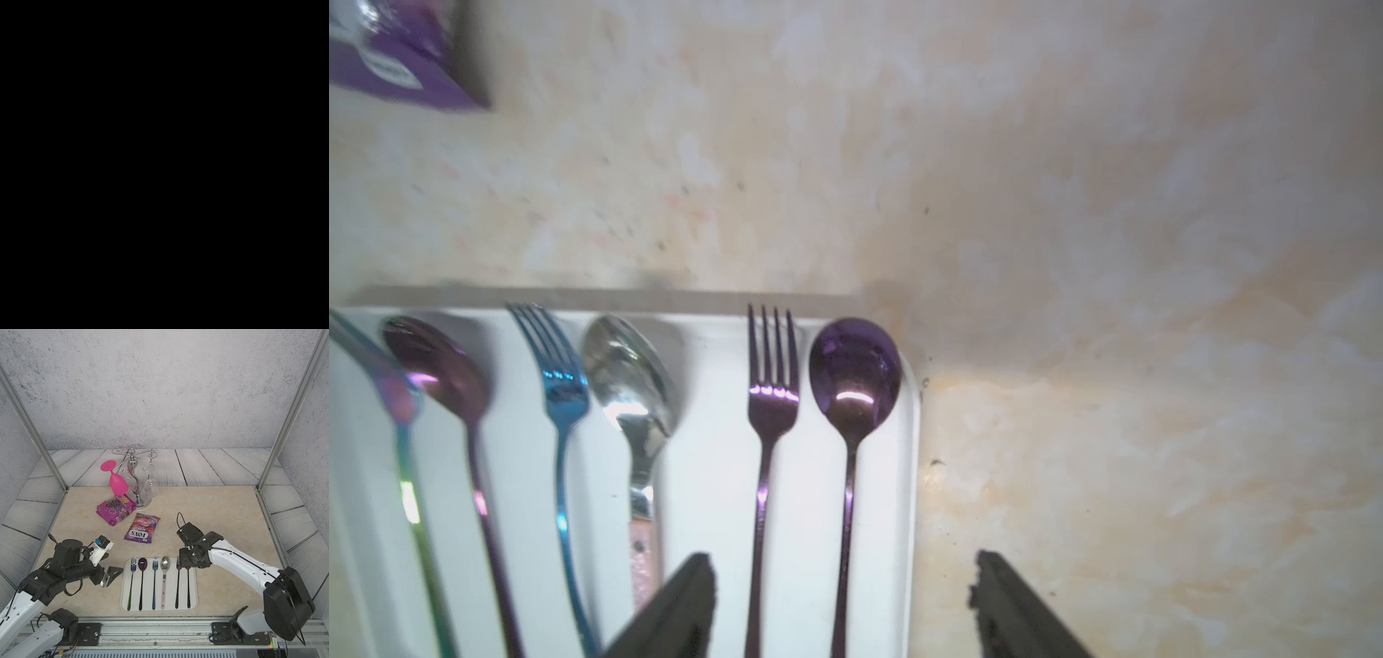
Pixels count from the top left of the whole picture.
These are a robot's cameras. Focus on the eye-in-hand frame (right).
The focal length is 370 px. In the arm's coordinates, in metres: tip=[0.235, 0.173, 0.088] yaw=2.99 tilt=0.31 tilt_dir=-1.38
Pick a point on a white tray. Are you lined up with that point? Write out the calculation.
White tray: at (707, 455)
Going straight down, the gripper lands at: (868, 441)
Gap right in the picture ≈ -0.079 m
Gap up in the picture ≈ -0.018 m
Picture right, in the arm's axes = (cos(yaw), sin(yaw)) = (cos(2.99), sin(2.99)) = (-0.989, 0.151)
Picture up, in the arm's axes = (-sin(yaw), cos(yaw)) = (-0.151, -0.989)
Move = gap right × picture right + gap up × picture up = -0.079 × (-0.989, 0.151) + (-0.018) × (-0.151, -0.989) = (0.081, 0.006) m
New position = tip + move = (0.235, 0.173) + (0.081, 0.006) = (0.316, 0.179) m
Length of the move = √(0.081² + 0.006²) = 0.081 m
Lined up (within 0.02 m)? 0.081 ≥ 0.02, so no
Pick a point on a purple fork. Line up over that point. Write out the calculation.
Purple fork: at (772, 398)
Going straight down, the gripper lands at: (868, 441)
Gap right in the picture ≈ -0.044 m
Gap up in the picture ≈ 0.011 m
Picture right, in the arm's axes = (cos(yaw), sin(yaw)) = (cos(2.99), sin(2.99)) = (-0.989, 0.151)
Picture up, in the arm's axes = (-sin(yaw), cos(yaw)) = (-0.151, -0.989)
Move = gap right × picture right + gap up × picture up = -0.044 × (-0.989, 0.151) + 0.011 × (-0.151, -0.989) = (0.042, -0.018) m
New position = tip + move = (0.235, 0.173) + (0.042, -0.018) = (0.277, 0.155) m
Length of the move = √(0.042² + (-0.018)²) = 0.046 m
Lined up already (within 0.02 m)? 0.046 ≥ 0.02, so no
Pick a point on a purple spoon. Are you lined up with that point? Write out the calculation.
Purple spoon: at (855, 371)
Going straight down, the gripper lands at: (868, 441)
Gap right in the picture ≈ -0.006 m
Gap up in the picture ≈ 0.030 m
Picture right, in the arm's axes = (cos(yaw), sin(yaw)) = (cos(2.99), sin(2.99)) = (-0.989, 0.151)
Picture up, in the arm's axes = (-sin(yaw), cos(yaw)) = (-0.151, -0.989)
Move = gap right × picture right + gap up × picture up = -0.006 × (-0.989, 0.151) + 0.030 × (-0.151, -0.989) = (0.001, -0.031) m
New position = tip + move = (0.235, 0.173) + (0.001, -0.031) = (0.236, 0.142) m
Length of the move = √(0.001² + (-0.031)²) = 0.031 m
Lined up (within 0.02 m)? 0.031 ≥ 0.02, so no
